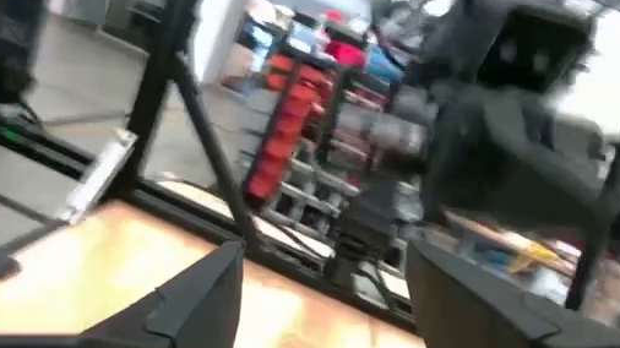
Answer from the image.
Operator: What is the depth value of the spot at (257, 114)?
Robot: ~2.55 m
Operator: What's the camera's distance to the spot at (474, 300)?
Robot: ~0.07 m
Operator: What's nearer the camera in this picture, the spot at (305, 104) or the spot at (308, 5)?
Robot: The spot at (305, 104)
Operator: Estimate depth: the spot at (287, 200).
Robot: ~2.25 m
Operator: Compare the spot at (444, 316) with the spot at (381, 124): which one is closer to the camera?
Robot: The spot at (444, 316)
